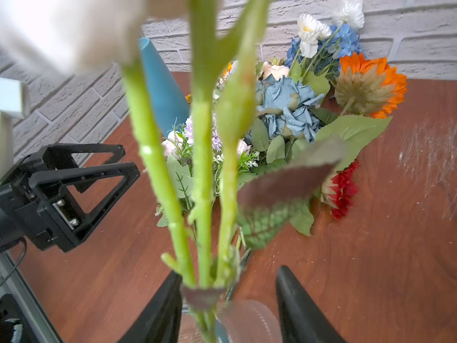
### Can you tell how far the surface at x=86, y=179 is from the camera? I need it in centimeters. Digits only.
17.6

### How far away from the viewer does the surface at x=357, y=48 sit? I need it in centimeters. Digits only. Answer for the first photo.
38.9

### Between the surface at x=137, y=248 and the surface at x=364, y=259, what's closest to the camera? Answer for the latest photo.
surface at x=364, y=259

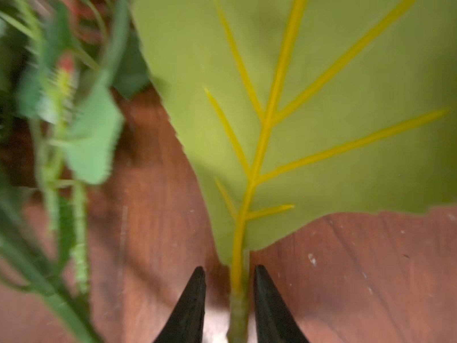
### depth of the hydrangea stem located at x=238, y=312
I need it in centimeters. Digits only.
9.9

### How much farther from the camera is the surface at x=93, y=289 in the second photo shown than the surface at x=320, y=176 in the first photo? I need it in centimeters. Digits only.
4.6

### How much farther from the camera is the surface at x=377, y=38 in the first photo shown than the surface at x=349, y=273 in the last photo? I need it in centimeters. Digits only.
29.2

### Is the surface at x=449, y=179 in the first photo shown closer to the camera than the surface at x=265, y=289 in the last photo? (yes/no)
no

